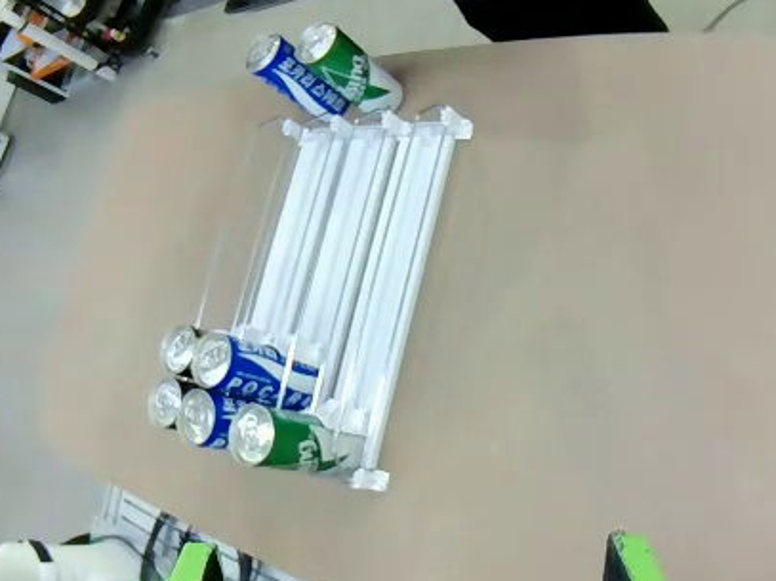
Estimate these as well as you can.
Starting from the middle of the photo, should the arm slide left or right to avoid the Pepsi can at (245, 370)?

right

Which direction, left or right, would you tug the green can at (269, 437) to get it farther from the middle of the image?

left

